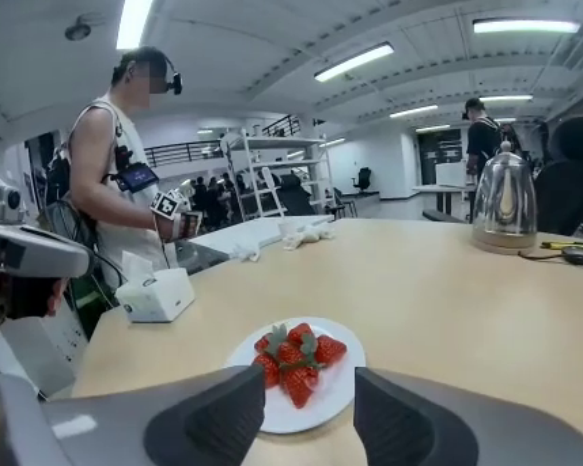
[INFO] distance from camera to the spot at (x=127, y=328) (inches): 14
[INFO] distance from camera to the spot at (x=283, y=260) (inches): 22
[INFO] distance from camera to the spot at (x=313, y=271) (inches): 17
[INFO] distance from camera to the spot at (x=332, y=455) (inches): 4
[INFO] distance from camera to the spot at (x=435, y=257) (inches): 14
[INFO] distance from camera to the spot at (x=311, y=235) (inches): 26
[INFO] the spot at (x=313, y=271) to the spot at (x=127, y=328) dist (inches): 17
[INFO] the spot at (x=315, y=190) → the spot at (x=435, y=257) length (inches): 165
